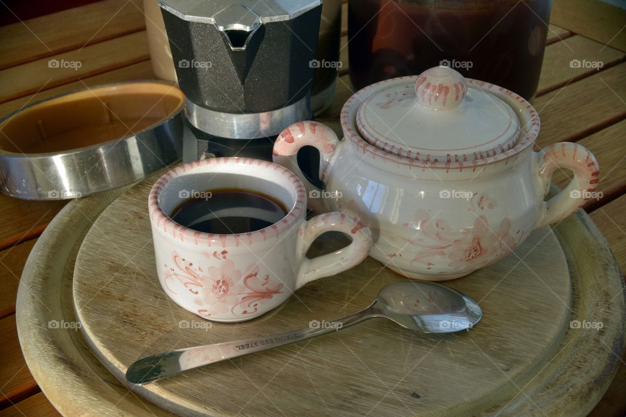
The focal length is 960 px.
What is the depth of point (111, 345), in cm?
36.6
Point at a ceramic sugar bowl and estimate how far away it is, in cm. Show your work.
Pixel: (440, 171)
Edge pixels: (276, 150), (594, 189)
Apparent size = √((594 - 276)² + (189 - 150)²) = 320 px
Physical size ≈ 12.5 cm
Depth = focal length · physical size / apparent size = 960 · 12.5 / 320 = 37.5 cm
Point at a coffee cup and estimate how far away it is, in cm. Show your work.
Pixel: (244, 253)
Edge pixels: (152, 234), (369, 247)
Apparent size = √((369 - 152)² + (247 - 234)²) = 217 px
Physical size ≈ 8.3 cm
Depth = focal length · physical size / apparent size = 960 · 8.3 / 217 = 36.7 cm
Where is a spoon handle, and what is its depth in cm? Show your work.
Pixel: (231, 348)
Edge pixels: (126, 374), (378, 313)
Apparent size = √((378 - 126)² + (374 - 313)²) = 259 px
Physical size ≈ 9.7 cm
Depth = focal length · physical size / apparent size = 960 · 9.7 / 259 = 36.0 cm
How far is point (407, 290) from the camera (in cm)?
38.8
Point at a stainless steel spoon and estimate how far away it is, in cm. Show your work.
Pixel: (389, 303)
Edge pixels: (126, 374), (470, 298)
Apparent size = √((470 - 126)² + (374 - 298)²) = 352 px
Physical size ≈ 13.8 cm
Depth = focal length · physical size / apparent size = 960 · 13.8 / 352 = 37.6 cm
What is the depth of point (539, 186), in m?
0.38
